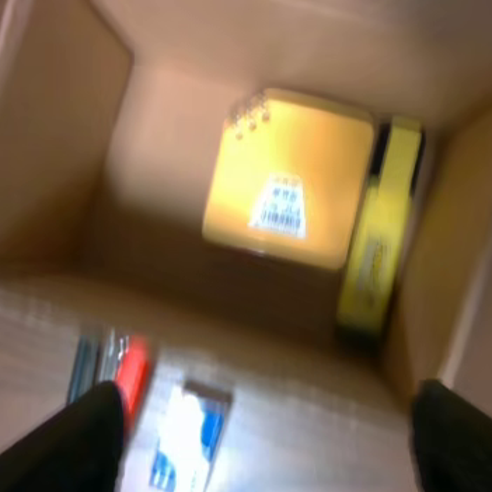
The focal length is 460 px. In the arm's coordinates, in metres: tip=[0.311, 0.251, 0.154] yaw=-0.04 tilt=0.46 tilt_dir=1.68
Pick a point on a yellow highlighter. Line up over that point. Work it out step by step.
Yellow highlighter: at (376, 248)
Where the gripper would land: (286, 320)
Error right in the picture ≈ 0.047 m
Error up in the picture ≈ 0.040 m
Picture right, in the arm's axes = (cos(yaw), sin(yaw)) = (cos(-0.04), sin(-0.04)) = (0.999, -0.040)
Picture up, in the arm's axes = (-sin(yaw), cos(yaw)) = (0.040, 0.999)
Move = error right × picture right + error up × picture up = 0.047 × (0.999, -0.040) + 0.040 × (0.040, 0.999) = (0.049, 0.038) m
Target = tip + move = (0.311, 0.251) + (0.049, 0.038) = (0.360, 0.289) m
Distance to move = √(0.049² + 0.038²) = 0.062 m
Already lined up (within 0.02 m)? 0.062 ≥ 0.02, so no
